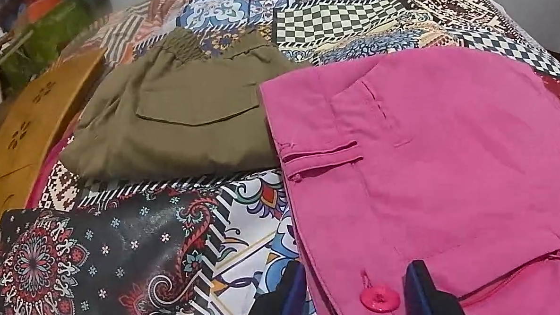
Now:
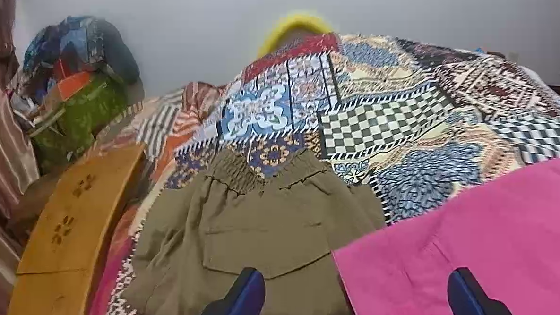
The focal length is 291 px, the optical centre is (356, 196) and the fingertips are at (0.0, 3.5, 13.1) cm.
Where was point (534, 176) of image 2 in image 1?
[475, 56]
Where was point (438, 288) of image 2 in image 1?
[362, 119]
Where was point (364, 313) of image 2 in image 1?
[280, 132]
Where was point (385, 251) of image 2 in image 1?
[312, 85]
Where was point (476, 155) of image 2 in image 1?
[417, 35]
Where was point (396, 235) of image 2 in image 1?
[325, 73]
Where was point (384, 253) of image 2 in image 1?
[310, 86]
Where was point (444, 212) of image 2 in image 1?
[377, 61]
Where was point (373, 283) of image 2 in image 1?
[295, 111]
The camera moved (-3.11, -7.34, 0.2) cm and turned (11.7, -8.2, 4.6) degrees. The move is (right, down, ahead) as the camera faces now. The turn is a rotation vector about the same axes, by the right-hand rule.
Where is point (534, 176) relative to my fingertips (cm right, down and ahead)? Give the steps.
In image 1: (475, 56)
Lens distortion: too large to triangulate
Depth by eye ≈ 23.9 cm
Right of the camera ≈ 16.9 cm
Down from the camera ≈ -1.9 cm
Offset = (right, down, depth) - fingertips = (16.9, -1.9, 23.9) - (0.0, 3.5, 13.1) = (16.9, -5.4, 10.8) cm
Is that point where the fingertips would close? no
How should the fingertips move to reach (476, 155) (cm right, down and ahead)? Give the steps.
In image 1: (417, 35)
Lens distortion: too large to triangulate
Depth by eye ≈ 27.4 cm
Right of the camera ≈ 12.0 cm
Down from the camera ≈ -4.1 cm
Offset = (right, down, depth) - fingertips = (12.0, -4.1, 27.4) - (0.0, 3.5, 13.1) = (12.0, -7.6, 14.3) cm
Is that point where the fingertips would close? no
